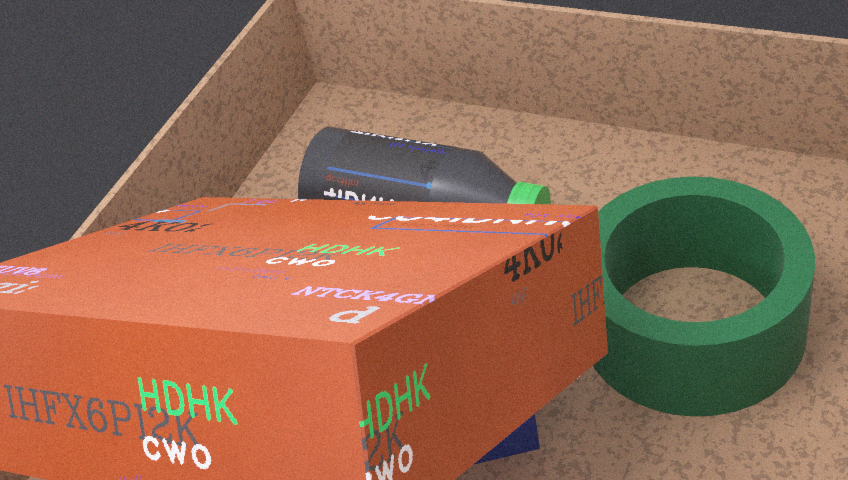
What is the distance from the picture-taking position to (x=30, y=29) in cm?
82.9

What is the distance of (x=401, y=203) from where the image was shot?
48.5cm

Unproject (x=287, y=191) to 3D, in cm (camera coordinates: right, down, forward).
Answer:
(-7.5, -2.7, 66.3)

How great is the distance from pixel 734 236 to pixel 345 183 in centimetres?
18.7

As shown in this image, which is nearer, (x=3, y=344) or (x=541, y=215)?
(x=3, y=344)

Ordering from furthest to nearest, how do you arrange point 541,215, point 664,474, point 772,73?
point 772,73
point 664,474
point 541,215

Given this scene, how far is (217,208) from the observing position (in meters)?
0.51

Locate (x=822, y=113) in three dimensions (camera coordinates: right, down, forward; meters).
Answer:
(0.199, -0.063, 0.600)

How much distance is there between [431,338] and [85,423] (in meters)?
0.12

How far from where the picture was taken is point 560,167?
2.111ft

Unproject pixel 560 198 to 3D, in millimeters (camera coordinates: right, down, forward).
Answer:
(71, -22, 627)

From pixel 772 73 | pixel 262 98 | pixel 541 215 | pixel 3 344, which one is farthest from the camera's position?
pixel 262 98

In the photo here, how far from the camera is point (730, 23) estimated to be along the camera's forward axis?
0.72 metres

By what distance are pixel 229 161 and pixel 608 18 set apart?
0.711 feet

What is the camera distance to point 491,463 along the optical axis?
0.52m

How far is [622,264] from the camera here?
0.56 meters

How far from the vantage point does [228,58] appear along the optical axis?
2.092ft

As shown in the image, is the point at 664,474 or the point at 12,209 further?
the point at 12,209

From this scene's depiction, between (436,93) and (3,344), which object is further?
(436,93)

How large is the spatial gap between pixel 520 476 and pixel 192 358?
0.686 feet

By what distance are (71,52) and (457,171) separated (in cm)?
35.1

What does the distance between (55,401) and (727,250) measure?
320 millimetres

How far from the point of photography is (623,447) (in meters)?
0.51
